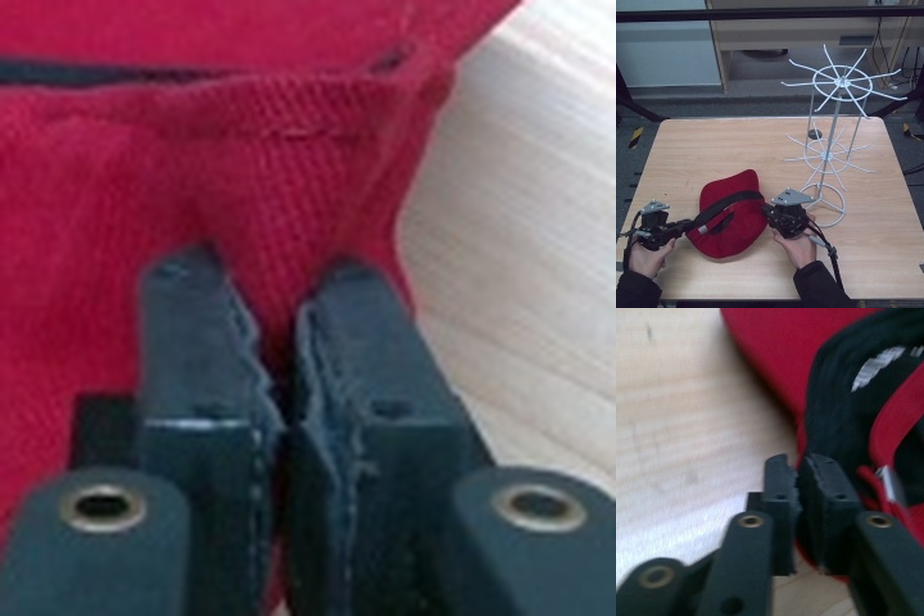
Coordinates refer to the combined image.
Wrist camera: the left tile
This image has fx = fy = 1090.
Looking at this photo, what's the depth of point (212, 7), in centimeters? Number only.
24.8
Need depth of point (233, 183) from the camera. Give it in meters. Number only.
0.114
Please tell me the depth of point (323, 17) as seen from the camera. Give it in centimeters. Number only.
24.0
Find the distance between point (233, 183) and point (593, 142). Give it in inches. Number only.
5.6
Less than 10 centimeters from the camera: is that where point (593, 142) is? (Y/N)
N
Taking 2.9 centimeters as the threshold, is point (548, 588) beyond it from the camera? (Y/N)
Y
